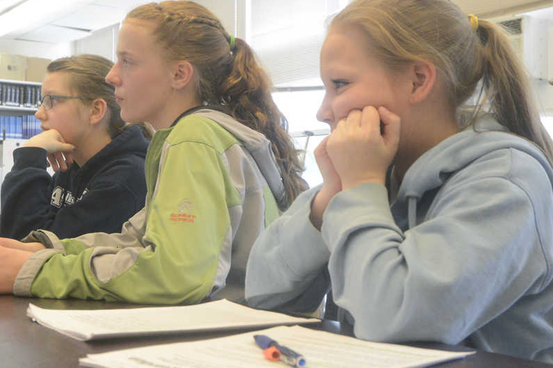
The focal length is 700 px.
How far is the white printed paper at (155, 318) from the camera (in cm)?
79.2
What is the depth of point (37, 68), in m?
7.617
